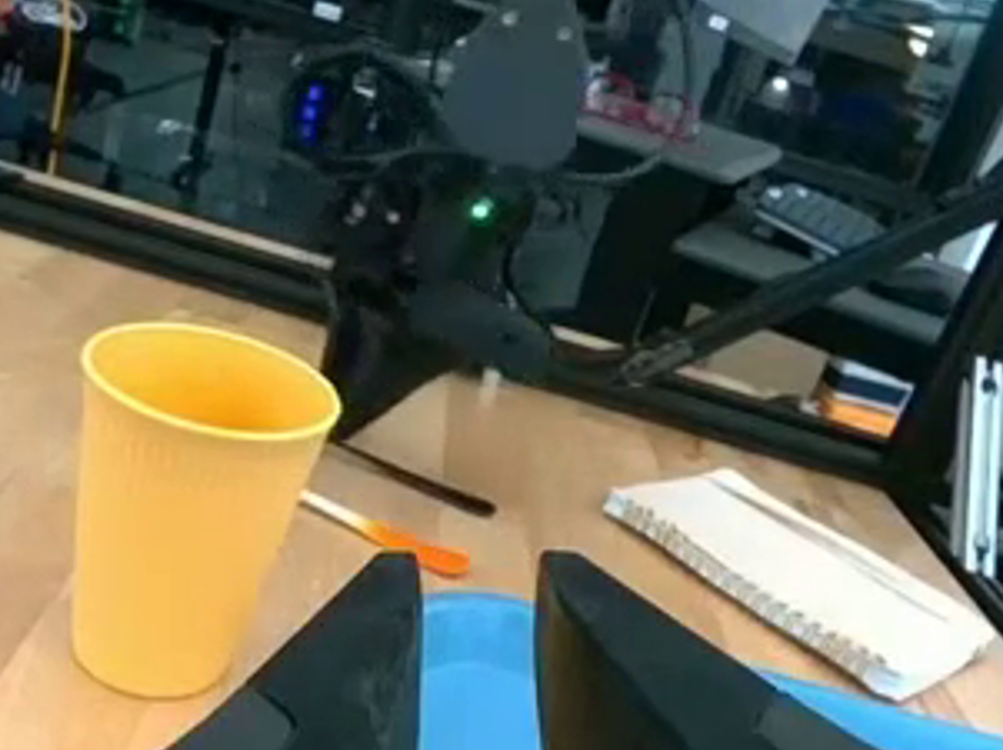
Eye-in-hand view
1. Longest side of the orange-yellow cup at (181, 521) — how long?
About 0.13 m.
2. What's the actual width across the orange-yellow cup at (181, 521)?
My estimate is 0.07 m.
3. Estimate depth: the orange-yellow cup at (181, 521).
The depth is 0.34 m.
